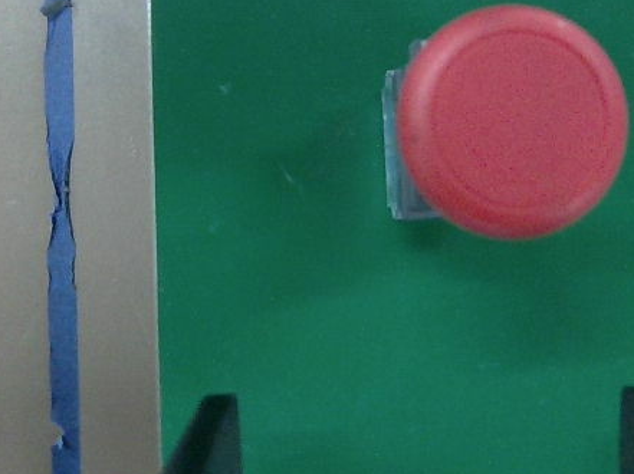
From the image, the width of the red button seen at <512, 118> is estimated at 0.047 meters.
